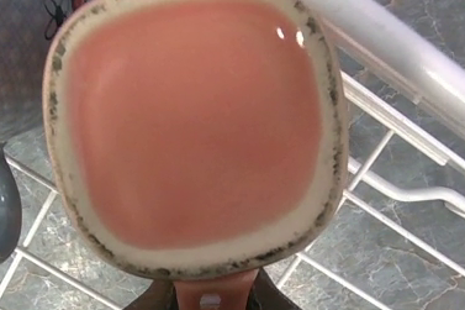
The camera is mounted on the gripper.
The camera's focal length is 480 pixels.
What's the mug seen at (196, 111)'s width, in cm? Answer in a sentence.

That'd be about 4.4 cm.

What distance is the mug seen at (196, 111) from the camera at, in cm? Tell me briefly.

Estimated at 6.5 cm.

